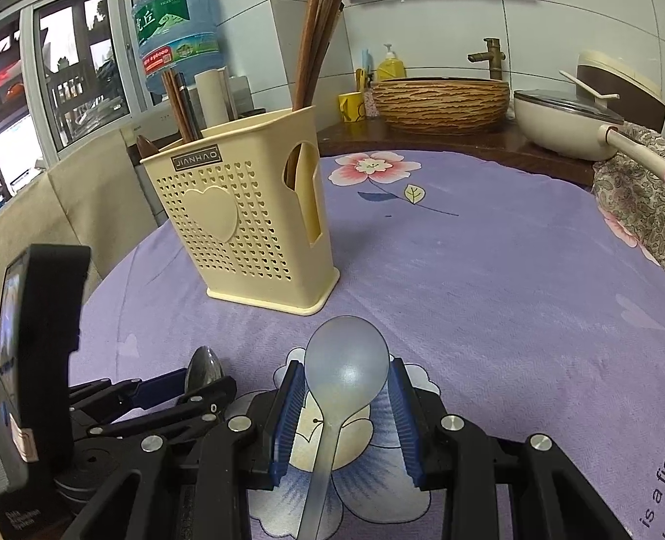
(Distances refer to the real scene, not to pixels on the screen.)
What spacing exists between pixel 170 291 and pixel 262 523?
275 mm

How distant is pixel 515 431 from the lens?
0.422 feet

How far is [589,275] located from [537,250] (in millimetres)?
60

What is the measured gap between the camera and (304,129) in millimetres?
187

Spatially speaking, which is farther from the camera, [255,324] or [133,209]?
[133,209]

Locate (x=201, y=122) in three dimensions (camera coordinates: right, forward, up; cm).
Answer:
(-36.6, 71.1, 41.3)

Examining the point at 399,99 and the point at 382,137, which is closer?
the point at 399,99

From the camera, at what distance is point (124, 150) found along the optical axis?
80.8cm

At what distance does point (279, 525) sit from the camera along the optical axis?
0.118m

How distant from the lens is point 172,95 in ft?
0.752

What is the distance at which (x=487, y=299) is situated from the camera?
216 millimetres

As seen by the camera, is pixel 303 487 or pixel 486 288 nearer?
pixel 303 487

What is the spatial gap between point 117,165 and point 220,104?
0.467 meters

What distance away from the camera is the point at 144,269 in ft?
1.228

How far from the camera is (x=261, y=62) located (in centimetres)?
74.6

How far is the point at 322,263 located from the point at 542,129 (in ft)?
1.891

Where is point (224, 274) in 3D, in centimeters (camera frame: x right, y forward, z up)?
(-9.8, 26.2, -0.3)
